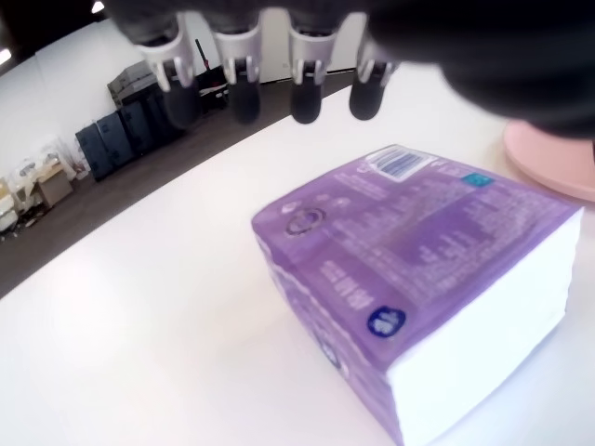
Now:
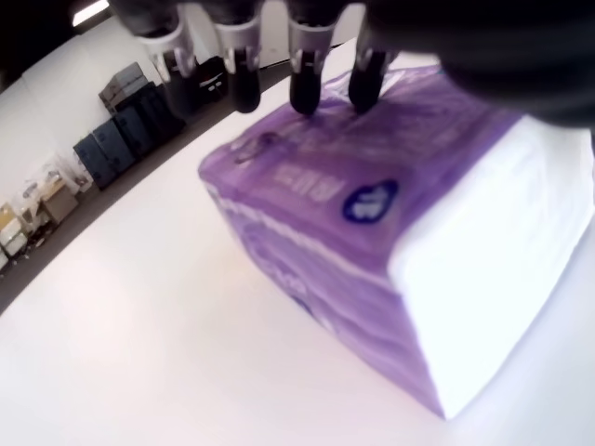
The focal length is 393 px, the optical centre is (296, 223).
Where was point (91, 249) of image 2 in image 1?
[91, 259]
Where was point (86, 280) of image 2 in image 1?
[87, 290]
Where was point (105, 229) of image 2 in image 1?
[106, 240]
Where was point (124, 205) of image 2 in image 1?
[125, 220]
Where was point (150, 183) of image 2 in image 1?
[152, 202]
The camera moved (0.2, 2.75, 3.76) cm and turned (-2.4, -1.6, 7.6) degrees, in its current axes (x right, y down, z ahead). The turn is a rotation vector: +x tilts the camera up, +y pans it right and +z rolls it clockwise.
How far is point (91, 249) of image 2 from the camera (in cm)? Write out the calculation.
Match in image 1: (91, 259)
Lens distortion: too large to triangulate
Depth ≈ 38.9 cm
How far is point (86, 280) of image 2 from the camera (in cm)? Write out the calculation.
Match in image 1: (87, 290)
Lens distortion: too large to triangulate
Depth ≈ 31.6 cm
